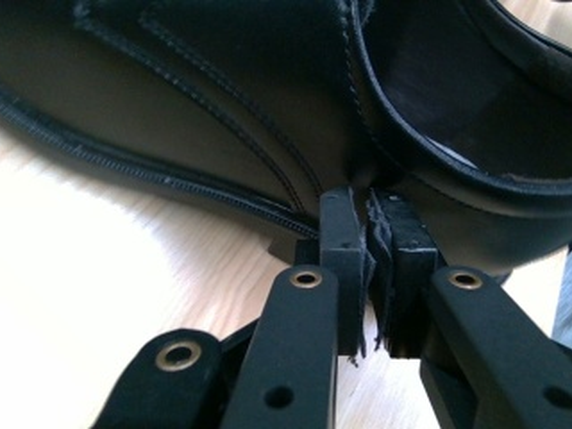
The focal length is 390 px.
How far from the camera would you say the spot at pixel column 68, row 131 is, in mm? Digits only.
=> 126
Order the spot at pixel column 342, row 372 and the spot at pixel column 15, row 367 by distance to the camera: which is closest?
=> spot at pixel column 15, row 367
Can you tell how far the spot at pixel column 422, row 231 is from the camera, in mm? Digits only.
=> 83
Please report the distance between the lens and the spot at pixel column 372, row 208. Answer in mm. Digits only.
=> 98
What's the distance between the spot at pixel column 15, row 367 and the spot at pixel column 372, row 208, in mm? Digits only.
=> 112
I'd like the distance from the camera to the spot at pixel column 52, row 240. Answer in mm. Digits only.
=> 135
